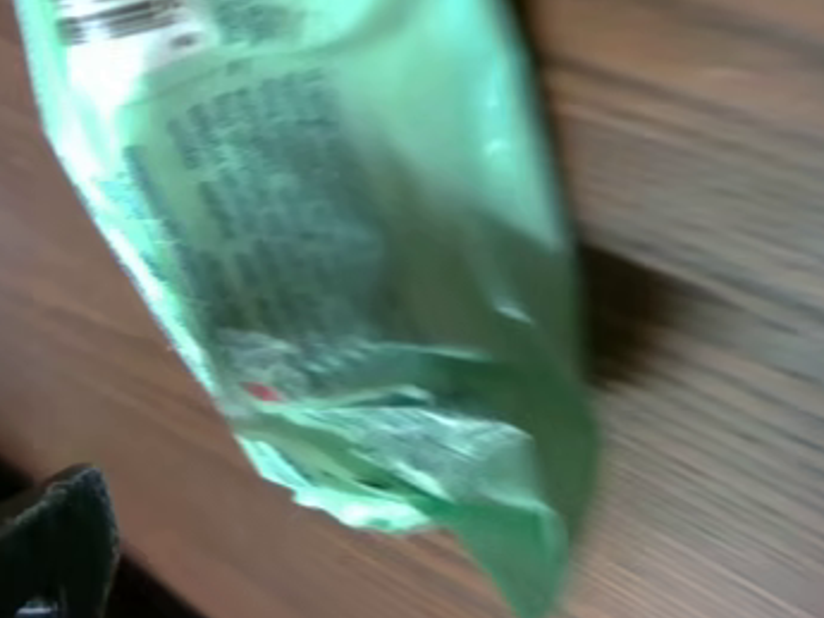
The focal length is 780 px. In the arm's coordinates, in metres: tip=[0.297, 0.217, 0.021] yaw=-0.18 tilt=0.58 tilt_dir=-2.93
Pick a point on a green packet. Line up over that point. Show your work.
Green packet: at (278, 51)
Spot straight below the gripper: (512, 468)
Error right in the picture ≈ -0.031 m
Error up in the picture ≈ 0.050 m
Picture right, in the arm's axes = (cos(yaw), sin(yaw)) = (cos(-0.18), sin(-0.18)) = (0.984, -0.179)
Picture up, in the arm's axes = (-sin(yaw), cos(yaw)) = (0.179, 0.984)
Move = error right * picture right + error up * picture up = -0.031 * (0.984, -0.179) + 0.050 * (0.179, 0.984) = (-0.022, 0.055) m
Target = tip + move = (0.297, 0.217) + (-0.022, 0.055) = (0.275, 0.272) m
Length of the move = sqrt((-0.022)^2 + 0.055^2) = 0.059 m
Lined up to begin with (within 0.02 m)? 0.059 >= 0.02, so no
